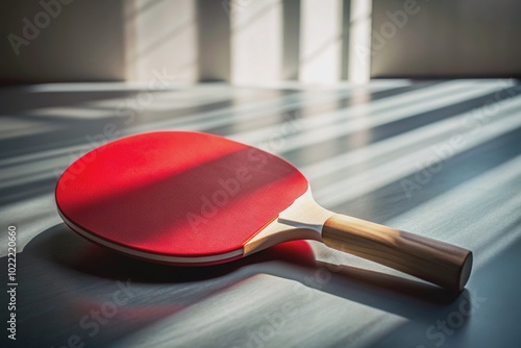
Let me check the distance from the paddle handle grip at (400, 250) to the ping pong paddle at (224, 206). Use a full sentence. Answer: A string stretched from the paddle handle grip at (400, 250) to the ping pong paddle at (224, 206) would measure 115 millimetres.
Need to know how long the ping pong paddle at (224, 206) is before moving on. Use a full sentence. Answer: The object referred to as the ping pong paddle at (224, 206) is roughly 244 millimetres long.
